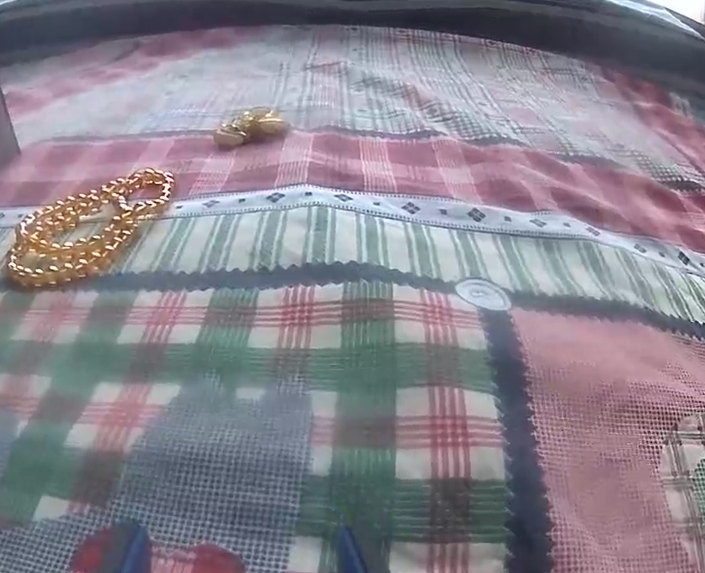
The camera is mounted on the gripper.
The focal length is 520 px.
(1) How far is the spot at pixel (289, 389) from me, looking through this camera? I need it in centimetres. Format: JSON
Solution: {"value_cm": 15.9}
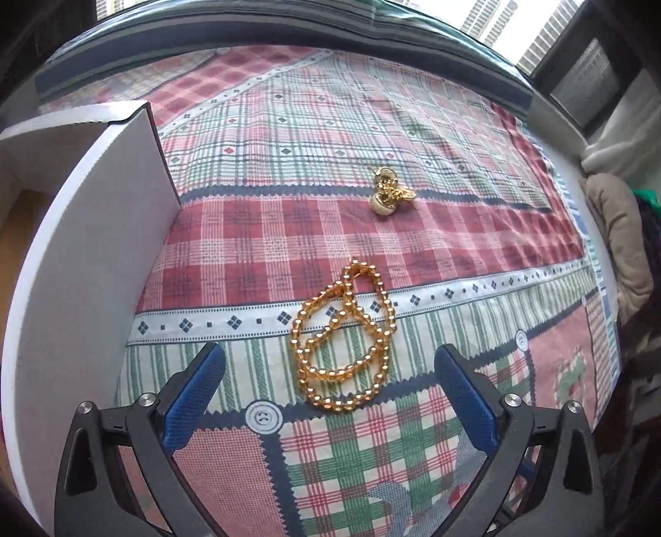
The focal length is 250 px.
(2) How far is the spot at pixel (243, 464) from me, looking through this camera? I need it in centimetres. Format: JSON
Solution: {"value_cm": 12.4}
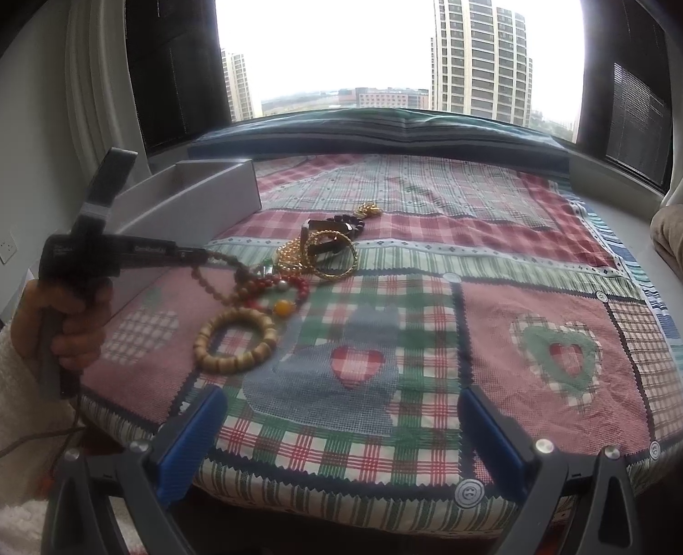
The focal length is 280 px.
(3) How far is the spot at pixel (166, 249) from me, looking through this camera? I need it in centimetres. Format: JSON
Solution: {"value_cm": 19.4}
